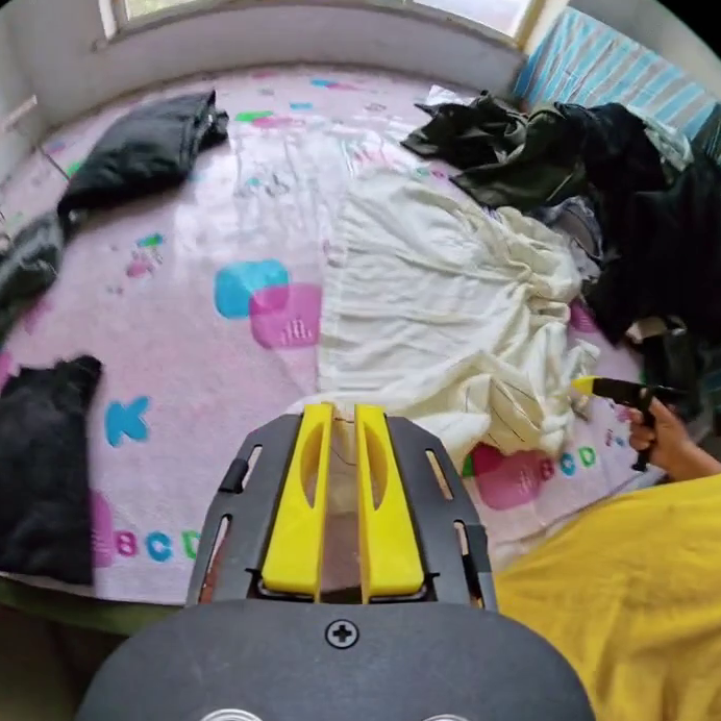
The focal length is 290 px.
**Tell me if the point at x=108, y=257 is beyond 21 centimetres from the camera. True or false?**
true

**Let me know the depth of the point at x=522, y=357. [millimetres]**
Roughly 404 millimetres from the viewpoint.

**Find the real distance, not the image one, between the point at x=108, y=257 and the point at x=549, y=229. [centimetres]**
Just about 85.9 centimetres.

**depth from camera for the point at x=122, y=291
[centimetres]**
Looks like 35.9 centimetres.

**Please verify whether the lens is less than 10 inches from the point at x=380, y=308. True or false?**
false

